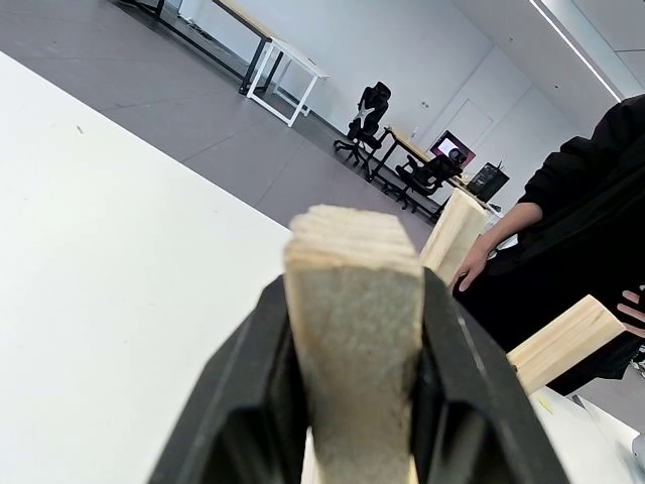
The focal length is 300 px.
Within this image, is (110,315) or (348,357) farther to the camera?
(110,315)

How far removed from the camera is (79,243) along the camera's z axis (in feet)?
0.934

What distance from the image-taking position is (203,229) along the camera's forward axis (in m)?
0.402

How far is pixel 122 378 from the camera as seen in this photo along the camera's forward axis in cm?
22.9

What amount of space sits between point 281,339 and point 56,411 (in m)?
0.233

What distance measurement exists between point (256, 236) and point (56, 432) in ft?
1.019

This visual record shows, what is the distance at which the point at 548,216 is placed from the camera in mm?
753

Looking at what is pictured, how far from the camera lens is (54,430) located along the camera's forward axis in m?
0.187

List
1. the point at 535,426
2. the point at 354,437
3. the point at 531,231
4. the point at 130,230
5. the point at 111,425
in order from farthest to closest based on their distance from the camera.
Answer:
the point at 531,231 → the point at 130,230 → the point at 111,425 → the point at 354,437 → the point at 535,426

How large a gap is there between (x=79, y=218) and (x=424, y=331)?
1.221 ft

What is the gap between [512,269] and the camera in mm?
774

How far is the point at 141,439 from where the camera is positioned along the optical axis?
0.211 metres

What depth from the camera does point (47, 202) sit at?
0.295m

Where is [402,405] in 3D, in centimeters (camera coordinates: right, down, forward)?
(1.3, 3.1, 6.4)

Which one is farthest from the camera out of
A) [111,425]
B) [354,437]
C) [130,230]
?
[130,230]

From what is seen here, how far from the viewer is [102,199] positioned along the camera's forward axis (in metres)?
0.337

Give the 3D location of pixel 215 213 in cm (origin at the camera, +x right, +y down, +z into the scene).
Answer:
(-18.2, -6.5, 43.9)

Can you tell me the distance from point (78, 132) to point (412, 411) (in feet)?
1.680

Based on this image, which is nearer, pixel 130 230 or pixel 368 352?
pixel 368 352

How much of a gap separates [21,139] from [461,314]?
0.478 m

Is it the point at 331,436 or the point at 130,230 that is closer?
the point at 331,436

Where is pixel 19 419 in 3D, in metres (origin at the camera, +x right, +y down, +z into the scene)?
(-0.194, 0.098, 0.180)

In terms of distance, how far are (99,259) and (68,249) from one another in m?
0.025
